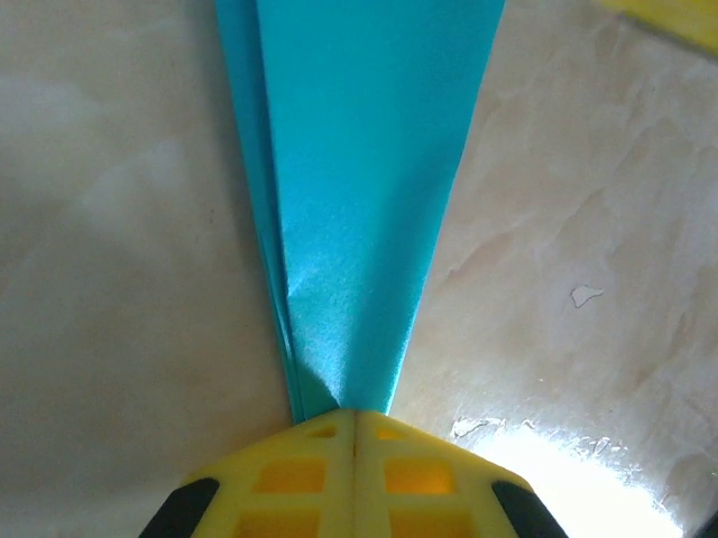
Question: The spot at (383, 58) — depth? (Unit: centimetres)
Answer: 7.4

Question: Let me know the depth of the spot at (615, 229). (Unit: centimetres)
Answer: 12.8

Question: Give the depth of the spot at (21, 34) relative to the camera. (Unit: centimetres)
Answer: 5.1

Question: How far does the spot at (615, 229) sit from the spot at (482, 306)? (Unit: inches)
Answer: 2.1

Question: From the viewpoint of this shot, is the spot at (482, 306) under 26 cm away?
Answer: yes

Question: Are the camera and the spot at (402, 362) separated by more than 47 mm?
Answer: yes

